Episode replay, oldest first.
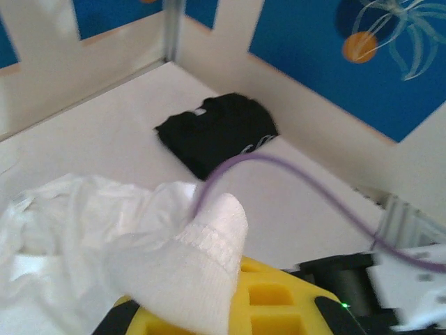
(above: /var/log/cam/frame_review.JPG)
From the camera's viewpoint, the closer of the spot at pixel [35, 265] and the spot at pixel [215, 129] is the spot at pixel [35, 265].
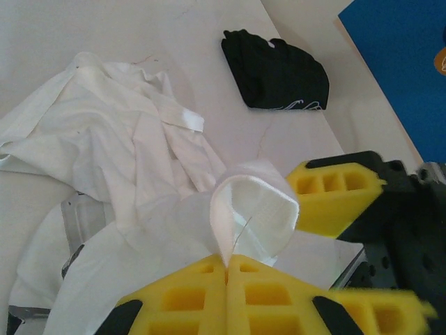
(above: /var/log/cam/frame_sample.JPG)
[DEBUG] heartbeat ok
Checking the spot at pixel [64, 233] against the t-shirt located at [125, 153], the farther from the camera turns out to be the t-shirt located at [125, 153].
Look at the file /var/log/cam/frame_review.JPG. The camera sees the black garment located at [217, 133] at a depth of five hundred ninety-six millimetres.
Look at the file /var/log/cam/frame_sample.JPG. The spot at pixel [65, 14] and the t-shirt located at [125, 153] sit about two hundred forty-two millimetres from each other.
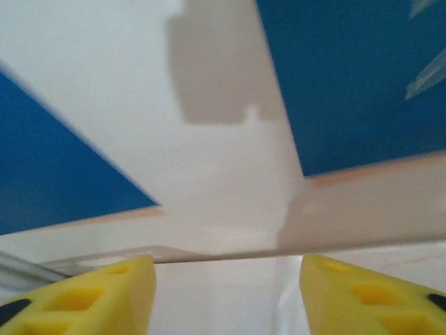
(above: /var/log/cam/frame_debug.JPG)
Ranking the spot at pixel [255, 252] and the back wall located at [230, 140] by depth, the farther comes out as the spot at pixel [255, 252].
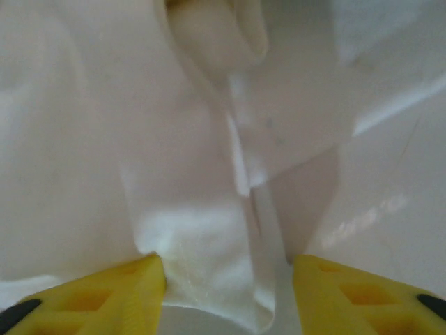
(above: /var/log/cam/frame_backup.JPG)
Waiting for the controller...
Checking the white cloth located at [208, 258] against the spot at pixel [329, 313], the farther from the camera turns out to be the white cloth located at [208, 258].
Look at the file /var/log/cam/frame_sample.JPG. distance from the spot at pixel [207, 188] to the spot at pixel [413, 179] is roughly two hundred sixty-eight millimetres
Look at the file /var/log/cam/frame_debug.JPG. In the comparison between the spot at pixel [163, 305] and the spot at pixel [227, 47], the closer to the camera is the spot at pixel [227, 47].
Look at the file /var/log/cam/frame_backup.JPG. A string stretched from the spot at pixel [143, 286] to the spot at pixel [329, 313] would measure forty-eight millimetres.
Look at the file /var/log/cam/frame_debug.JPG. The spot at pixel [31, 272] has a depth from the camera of three hundred seventy-three millimetres.
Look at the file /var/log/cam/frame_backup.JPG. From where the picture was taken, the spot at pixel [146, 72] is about eighty-three millimetres away.
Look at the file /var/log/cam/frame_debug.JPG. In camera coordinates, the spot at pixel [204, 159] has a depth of one hundred eighty-two millimetres.
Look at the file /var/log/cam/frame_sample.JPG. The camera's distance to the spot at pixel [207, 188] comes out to three hundred eighty-one millimetres.
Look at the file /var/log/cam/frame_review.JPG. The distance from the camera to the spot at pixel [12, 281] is four hundred four millimetres.
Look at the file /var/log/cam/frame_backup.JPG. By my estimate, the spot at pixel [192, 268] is eighty-eight millimetres from the camera.
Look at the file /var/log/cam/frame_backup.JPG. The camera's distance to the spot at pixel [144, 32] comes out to eighty millimetres.
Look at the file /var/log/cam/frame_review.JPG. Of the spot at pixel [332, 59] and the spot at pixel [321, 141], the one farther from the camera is the spot at pixel [321, 141].
